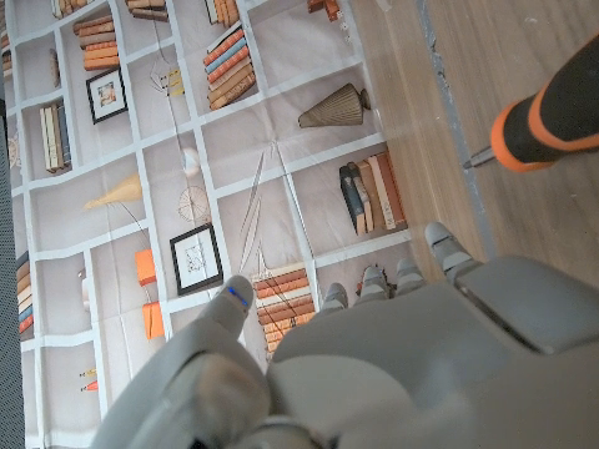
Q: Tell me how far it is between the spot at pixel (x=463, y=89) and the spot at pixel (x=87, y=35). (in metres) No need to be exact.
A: It's about 0.85 metres.
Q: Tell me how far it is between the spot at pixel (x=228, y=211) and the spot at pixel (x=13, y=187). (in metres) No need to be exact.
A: It's about 0.56 metres.
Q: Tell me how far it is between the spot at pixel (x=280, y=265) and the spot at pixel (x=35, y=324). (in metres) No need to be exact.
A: It's about 0.55 metres.
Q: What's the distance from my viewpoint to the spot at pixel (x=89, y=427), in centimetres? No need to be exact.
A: 54 centimetres, roughly.
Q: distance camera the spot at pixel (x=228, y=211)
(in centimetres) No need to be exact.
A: It's 54 centimetres away.
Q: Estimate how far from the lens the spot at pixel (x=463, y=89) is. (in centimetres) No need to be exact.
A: I'd estimate 22 centimetres.
